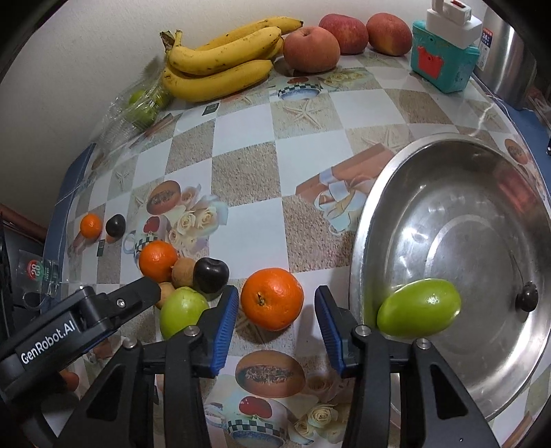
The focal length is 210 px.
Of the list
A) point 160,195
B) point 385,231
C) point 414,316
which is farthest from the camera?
point 160,195

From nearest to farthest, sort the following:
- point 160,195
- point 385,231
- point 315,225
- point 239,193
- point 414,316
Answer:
point 414,316 < point 385,231 < point 315,225 < point 239,193 < point 160,195

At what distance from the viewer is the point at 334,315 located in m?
0.089

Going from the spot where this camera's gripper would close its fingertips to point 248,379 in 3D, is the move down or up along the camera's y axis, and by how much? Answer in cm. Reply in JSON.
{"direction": "down", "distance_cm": 7.1}

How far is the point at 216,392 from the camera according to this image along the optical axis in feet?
0.438

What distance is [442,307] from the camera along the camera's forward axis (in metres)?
0.087

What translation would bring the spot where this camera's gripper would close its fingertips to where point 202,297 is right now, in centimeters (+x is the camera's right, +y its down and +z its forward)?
(-5.2, 0.6, 1.0)

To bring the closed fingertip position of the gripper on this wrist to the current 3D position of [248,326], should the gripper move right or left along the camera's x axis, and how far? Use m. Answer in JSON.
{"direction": "left", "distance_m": 0.020}

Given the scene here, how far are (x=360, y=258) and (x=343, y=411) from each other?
0.373 ft

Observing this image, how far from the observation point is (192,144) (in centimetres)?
21.4

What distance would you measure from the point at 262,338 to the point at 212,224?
10.2cm

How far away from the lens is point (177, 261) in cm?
15.4

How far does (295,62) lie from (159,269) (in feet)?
0.878

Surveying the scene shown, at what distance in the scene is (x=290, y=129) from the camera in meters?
0.183

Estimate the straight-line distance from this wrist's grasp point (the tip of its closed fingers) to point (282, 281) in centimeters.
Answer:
1.6

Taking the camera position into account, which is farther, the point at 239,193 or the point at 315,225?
the point at 239,193

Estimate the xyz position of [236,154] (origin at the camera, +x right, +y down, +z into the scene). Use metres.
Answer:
(-0.037, -0.080, 0.191)

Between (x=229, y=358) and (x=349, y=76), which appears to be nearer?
(x=229, y=358)

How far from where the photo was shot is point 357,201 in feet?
0.490

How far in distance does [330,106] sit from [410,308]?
0.636 feet

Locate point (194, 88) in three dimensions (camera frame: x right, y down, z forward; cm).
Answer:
(-10.8, -19.9, 21.6)

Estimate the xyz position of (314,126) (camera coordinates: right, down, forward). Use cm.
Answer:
(3.8, -10.5, 17.8)

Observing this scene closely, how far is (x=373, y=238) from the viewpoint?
113 mm

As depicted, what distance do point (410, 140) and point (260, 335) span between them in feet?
0.680

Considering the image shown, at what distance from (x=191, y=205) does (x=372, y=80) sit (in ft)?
0.820

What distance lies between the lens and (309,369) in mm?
125
